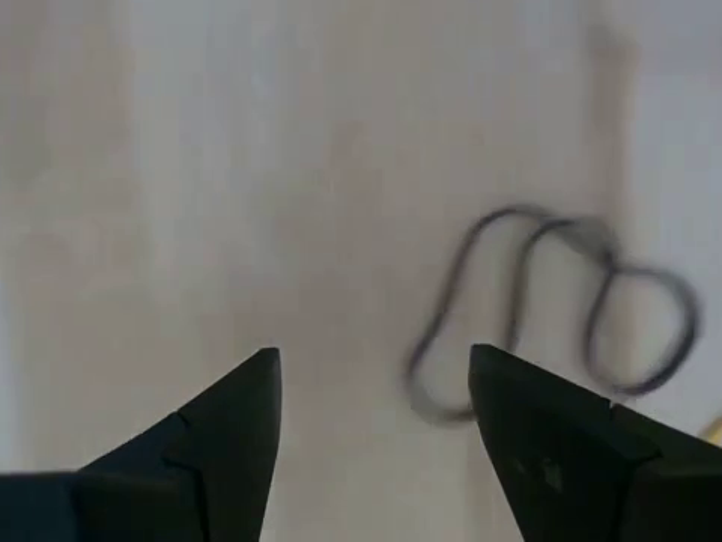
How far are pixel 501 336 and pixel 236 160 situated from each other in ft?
0.325

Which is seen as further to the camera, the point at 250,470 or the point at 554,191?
the point at 554,191

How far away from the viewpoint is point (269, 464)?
0.295 feet

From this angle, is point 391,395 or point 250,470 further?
point 391,395

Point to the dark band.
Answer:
[516, 288]

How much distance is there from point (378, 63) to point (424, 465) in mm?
127

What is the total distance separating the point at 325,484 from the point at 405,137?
0.112m

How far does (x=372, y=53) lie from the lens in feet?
0.487

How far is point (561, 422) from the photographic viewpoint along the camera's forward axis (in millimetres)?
73

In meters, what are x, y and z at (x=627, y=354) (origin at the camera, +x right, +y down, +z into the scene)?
(0.086, 0.027, 0.162)

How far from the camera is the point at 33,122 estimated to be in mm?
139

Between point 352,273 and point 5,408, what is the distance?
0.381ft

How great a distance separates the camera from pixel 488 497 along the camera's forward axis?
0.160m

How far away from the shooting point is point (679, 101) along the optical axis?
15.9 centimetres

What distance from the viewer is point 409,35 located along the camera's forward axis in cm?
14.9

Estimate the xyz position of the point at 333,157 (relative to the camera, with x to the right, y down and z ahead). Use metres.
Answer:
(-0.009, -0.035, 0.149)

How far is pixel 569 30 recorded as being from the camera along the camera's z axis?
0.507 feet

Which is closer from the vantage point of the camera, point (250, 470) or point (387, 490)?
point (250, 470)
